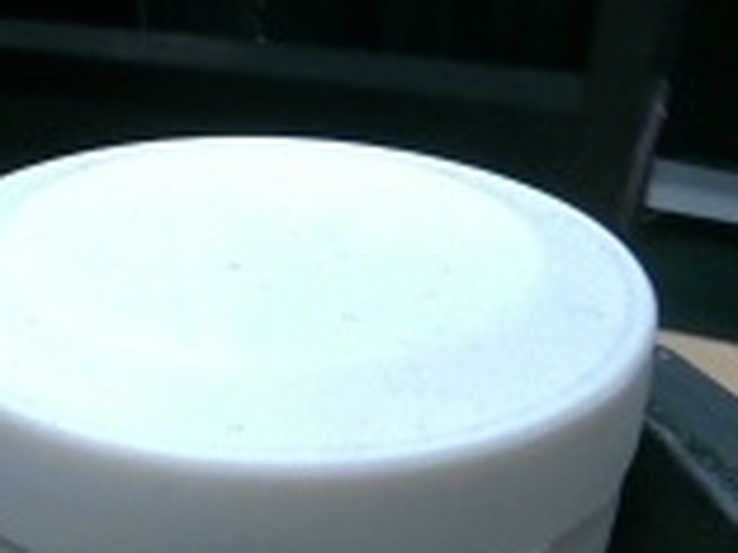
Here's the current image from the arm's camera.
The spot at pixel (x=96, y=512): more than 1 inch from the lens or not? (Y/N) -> Y.
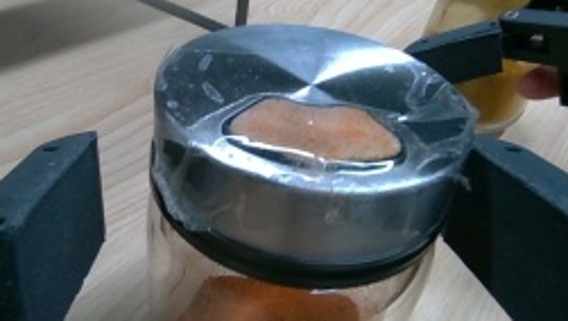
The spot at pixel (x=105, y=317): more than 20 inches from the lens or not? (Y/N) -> N.
